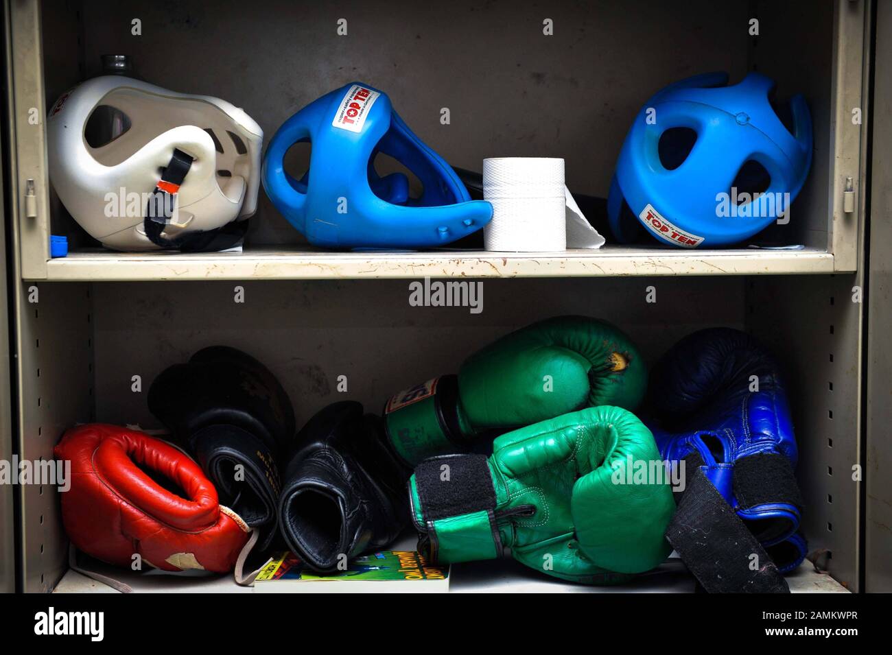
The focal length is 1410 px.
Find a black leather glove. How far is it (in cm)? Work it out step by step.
Location: (231, 428)
Endpoints: (195, 353), (276, 533)
Size in pixels = √((276 - 195)² + (533 - 353)²) = 197 px
Real size ≈ 21.0 cm
Distance = focal length · real size / size in pixels = 1410 · 21.0 / 197 = 150.3 cm
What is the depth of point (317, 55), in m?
1.565
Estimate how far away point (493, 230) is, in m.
1.428
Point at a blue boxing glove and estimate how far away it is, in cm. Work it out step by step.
Location: (729, 456)
Endpoints: (707, 330), (750, 588)
Size in pixels = √((750 - 707)² + (588 - 330)²) = 262 px
Real size ≈ 26.4 cm
Distance = focal length · real size / size in pixels = 1410 · 26.4 / 262 = 142.1 cm
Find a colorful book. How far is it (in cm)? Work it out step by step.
Location: (354, 576)
Endpoints: (254, 581), (447, 574)
Size in pixels = √((447 - 254)² + (581 - 574)²) = 193 px
Real size ≈ 18.7 cm
Distance = focal length · real size / size in pixels = 1410 · 18.7 / 193 = 136.6 cm
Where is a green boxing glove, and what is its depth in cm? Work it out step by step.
Location: (517, 386)
Endpoints: (387, 431), (633, 347)
Size in pixels = √((633 - 387)² + (431 - 347)²) = 260 px
Real size ≈ 27.1 cm
Distance = focal length · real size / size in pixels = 1410 · 27.1 / 260 = 147.0 cm
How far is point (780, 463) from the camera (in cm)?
138.0
